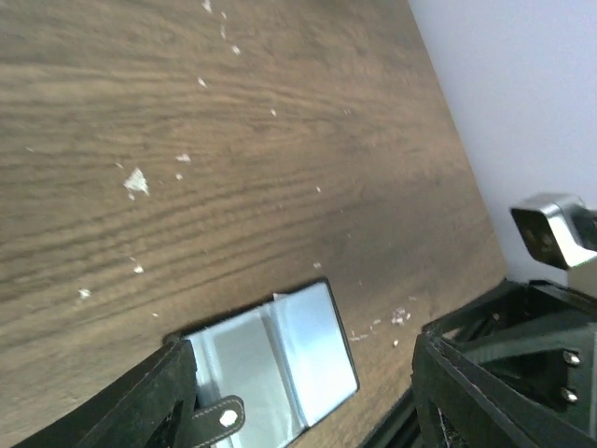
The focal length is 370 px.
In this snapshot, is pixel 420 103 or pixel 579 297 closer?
pixel 579 297

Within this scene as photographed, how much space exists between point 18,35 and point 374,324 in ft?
1.17

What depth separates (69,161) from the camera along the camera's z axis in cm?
21.8

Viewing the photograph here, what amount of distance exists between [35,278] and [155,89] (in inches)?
6.12

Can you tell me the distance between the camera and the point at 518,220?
0.24 meters

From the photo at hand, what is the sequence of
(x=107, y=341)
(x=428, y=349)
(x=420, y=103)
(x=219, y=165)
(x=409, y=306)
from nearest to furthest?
(x=428, y=349), (x=107, y=341), (x=219, y=165), (x=409, y=306), (x=420, y=103)

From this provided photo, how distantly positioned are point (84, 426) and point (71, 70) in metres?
0.25

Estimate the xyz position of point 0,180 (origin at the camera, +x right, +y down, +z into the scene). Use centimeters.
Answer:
(-16.1, -2.5, 19.3)

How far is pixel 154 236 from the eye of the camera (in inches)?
9.48

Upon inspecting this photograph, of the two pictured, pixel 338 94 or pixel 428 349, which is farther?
pixel 338 94

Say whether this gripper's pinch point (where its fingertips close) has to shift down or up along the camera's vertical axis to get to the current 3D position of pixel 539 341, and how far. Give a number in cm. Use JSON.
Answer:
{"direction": "down", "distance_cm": 2.6}

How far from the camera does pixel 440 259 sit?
0.50m

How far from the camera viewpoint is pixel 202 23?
32.0 cm

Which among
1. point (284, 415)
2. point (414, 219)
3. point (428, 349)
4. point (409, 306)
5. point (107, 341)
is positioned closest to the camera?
point (428, 349)

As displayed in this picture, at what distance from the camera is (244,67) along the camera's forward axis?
0.34m

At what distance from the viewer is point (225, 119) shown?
30.8 cm

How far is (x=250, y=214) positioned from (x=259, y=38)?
0.19m

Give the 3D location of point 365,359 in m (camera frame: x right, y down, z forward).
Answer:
(0.060, 0.126, 0.346)

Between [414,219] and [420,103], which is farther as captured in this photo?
[420,103]

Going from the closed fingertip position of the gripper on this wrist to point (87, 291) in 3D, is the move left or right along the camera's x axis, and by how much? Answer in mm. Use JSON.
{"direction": "left", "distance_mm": 123}

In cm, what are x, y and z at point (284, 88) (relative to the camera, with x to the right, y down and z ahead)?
(-1.9, -14.1, 37.1)

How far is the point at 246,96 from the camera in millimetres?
332

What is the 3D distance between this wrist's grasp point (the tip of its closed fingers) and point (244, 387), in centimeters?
16.7

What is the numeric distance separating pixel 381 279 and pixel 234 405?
227 mm

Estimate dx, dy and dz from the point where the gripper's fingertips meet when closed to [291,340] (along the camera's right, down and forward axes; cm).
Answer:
(-0.9, 5.2, 18.5)

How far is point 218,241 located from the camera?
27.3 centimetres

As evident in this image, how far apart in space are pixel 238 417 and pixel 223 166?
181 mm
